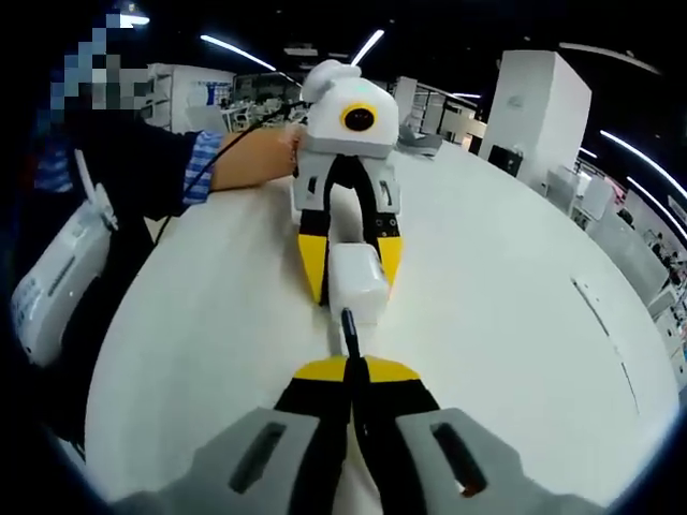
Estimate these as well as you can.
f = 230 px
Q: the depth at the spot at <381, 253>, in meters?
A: 0.170 meters
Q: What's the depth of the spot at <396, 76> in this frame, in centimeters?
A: 463.4 centimeters
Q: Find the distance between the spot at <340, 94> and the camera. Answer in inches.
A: 5.0 inches
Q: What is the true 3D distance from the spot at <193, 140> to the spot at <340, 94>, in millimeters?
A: 231 millimeters
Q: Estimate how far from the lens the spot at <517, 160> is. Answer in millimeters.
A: 2014 millimeters
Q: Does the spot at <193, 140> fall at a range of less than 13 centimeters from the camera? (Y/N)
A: N
